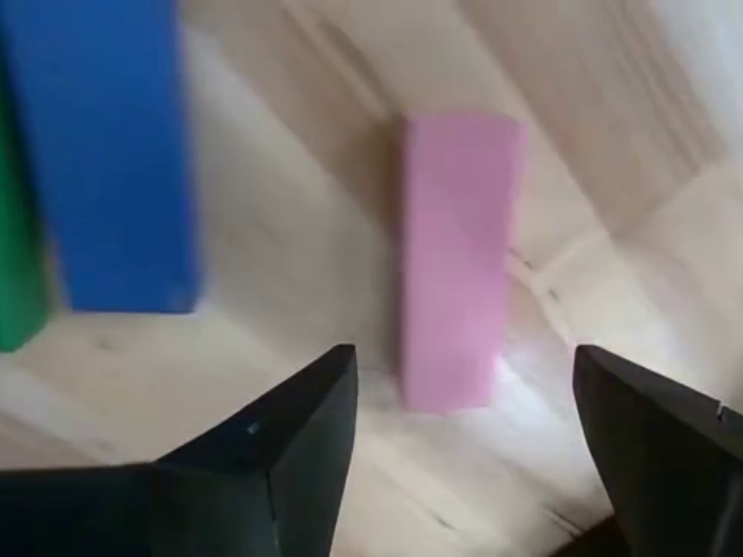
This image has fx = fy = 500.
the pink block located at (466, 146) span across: 1.0 inches
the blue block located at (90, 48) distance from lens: 3.6 inches
